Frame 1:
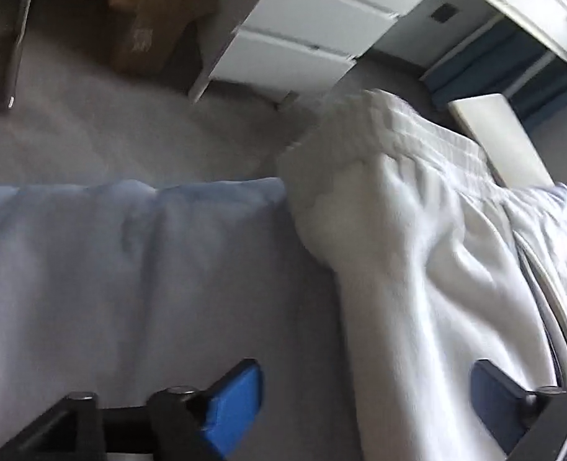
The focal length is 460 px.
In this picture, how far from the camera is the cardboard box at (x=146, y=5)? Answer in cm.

91.6

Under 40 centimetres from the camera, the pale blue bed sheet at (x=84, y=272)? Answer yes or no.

yes

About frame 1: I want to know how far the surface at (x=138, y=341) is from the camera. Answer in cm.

18.3

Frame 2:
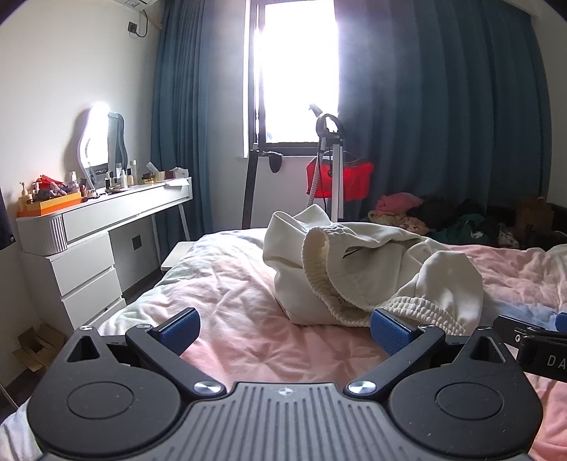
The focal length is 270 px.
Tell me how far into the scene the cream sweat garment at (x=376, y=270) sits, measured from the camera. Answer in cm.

43.2

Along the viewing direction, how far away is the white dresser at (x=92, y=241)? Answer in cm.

90.0

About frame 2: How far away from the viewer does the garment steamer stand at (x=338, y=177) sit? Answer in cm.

117.5

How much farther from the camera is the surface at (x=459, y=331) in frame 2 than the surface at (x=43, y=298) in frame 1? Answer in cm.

13.1

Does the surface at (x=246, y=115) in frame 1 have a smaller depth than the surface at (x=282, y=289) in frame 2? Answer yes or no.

no

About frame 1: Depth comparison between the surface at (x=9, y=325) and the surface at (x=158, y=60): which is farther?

surface at (x=158, y=60)

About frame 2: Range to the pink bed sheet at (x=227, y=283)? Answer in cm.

49.2

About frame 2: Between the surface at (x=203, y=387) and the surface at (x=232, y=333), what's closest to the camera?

surface at (x=203, y=387)

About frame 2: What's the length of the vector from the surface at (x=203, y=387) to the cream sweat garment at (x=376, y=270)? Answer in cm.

41.0

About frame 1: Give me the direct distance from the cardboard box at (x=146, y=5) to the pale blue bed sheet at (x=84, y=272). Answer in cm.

91.8

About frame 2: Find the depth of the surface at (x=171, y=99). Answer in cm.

160.5

